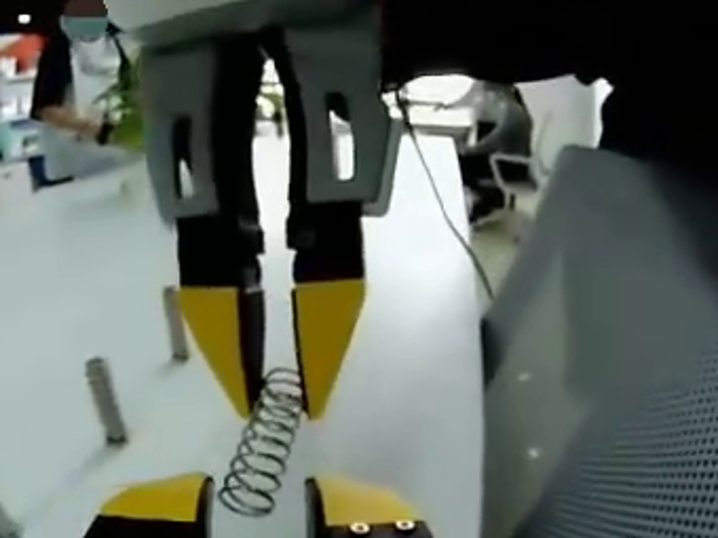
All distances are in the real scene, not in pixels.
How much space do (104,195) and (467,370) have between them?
1.02 metres

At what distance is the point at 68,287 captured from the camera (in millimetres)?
442

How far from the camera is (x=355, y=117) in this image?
130mm

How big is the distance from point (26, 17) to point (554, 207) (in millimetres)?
5702

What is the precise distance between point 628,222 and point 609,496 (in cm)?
15.0

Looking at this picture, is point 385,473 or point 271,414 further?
point 385,473

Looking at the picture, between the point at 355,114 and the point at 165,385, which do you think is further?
the point at 165,385

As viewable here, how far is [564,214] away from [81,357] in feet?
1.29

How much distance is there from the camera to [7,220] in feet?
2.65

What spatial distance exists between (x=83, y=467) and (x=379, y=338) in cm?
23.8

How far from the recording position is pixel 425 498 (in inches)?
8.14

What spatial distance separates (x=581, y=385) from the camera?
0.22 meters

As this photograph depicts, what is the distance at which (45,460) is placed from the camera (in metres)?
0.20

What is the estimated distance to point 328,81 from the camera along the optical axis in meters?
0.13

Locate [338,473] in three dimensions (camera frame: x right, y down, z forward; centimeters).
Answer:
(-0.7, 10.9, 22.3)

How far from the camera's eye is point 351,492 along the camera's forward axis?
0.310 ft

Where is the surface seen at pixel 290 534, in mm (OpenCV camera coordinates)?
(-27, 125, 182)

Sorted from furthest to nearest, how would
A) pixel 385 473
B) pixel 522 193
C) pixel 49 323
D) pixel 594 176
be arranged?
pixel 522 193
pixel 49 323
pixel 594 176
pixel 385 473

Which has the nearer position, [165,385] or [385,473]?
[385,473]

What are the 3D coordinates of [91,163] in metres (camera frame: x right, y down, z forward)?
(-0.908, -0.374, 1.318)

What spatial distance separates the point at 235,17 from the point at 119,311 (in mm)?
359

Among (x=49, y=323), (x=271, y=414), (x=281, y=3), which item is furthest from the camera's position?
(x=49, y=323)

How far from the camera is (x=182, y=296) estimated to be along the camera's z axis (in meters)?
0.13
